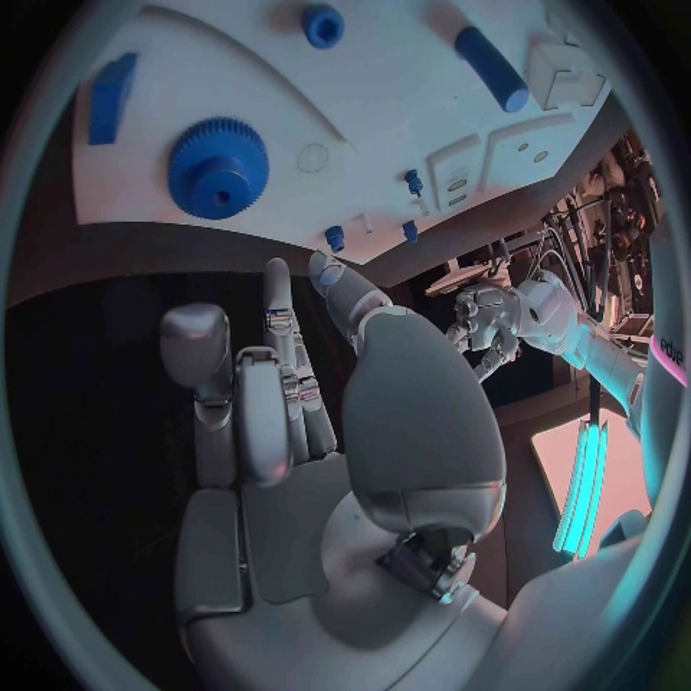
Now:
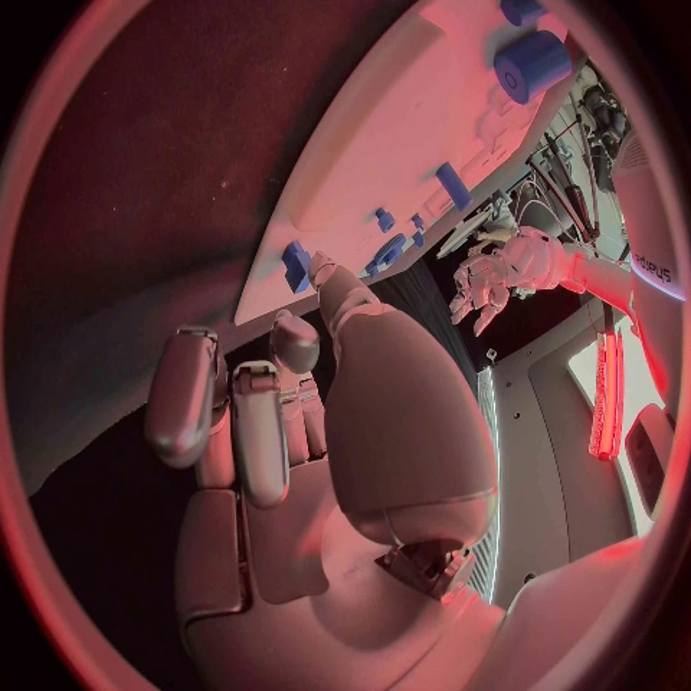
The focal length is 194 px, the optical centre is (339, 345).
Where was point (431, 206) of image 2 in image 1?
[440, 166]
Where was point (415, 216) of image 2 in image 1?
[413, 173]
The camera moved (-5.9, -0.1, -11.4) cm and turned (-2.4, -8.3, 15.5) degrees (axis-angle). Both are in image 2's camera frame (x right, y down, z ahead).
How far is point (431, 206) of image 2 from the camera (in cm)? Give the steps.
Match in image 1: (440, 166)
Lens distortion: too large to triangulate
Depth ≈ 23.1 cm
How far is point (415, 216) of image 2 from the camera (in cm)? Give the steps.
Match in image 1: (413, 173)
Lens distortion: too large to triangulate
Depth ≈ 24.7 cm
